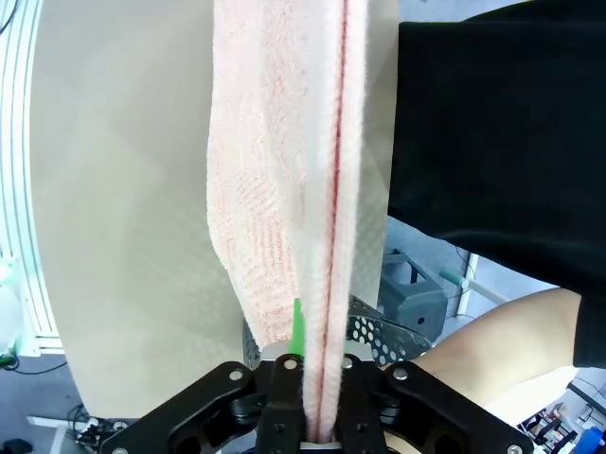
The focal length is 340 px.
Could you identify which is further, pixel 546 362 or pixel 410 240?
pixel 410 240

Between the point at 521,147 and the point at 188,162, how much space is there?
44.9 cm

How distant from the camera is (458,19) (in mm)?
1470

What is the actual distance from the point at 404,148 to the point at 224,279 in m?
0.37

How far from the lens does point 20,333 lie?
1.839 ft

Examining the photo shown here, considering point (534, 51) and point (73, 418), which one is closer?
point (534, 51)

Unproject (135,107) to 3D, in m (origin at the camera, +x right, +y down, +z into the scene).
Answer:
(-0.244, -0.182, 0.435)

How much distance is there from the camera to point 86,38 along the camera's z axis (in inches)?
14.89

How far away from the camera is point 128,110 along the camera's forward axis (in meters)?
0.43

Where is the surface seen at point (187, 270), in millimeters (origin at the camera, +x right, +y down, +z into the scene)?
(-185, 61, 525)

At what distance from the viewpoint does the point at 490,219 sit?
41.8 centimetres

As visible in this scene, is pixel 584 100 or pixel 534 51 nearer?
pixel 584 100

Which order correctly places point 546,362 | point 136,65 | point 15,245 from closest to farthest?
1. point 546,362
2. point 136,65
3. point 15,245

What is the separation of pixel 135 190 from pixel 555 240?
566mm

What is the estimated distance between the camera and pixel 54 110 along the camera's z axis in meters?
0.39

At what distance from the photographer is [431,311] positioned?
1.38 meters

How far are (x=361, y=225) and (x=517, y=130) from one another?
1.052ft

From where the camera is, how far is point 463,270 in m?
1.99

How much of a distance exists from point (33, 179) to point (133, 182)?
0.571ft

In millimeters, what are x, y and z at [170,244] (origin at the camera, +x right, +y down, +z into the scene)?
(-206, 18, 505)

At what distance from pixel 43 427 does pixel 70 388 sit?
45.4cm

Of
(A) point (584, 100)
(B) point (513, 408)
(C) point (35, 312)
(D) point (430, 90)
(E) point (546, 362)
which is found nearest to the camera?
(A) point (584, 100)

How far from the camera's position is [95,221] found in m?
0.46
